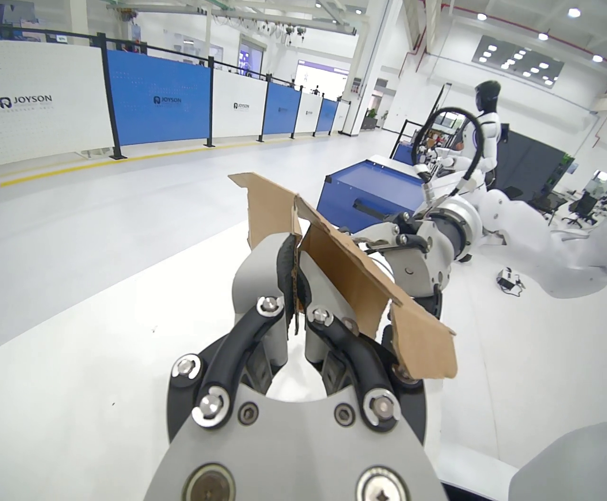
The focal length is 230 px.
point (x=229, y=255) distance to camera = 21.8 in.
distance to point (x=134, y=82) minus distance to point (x=90, y=393) = 74.4 in.
estimated depth of point (x=195, y=459) = 2.0 in.
point (x=195, y=145) camera depth = 127.5 in.
depth to point (x=168, y=187) = 84.5 in.
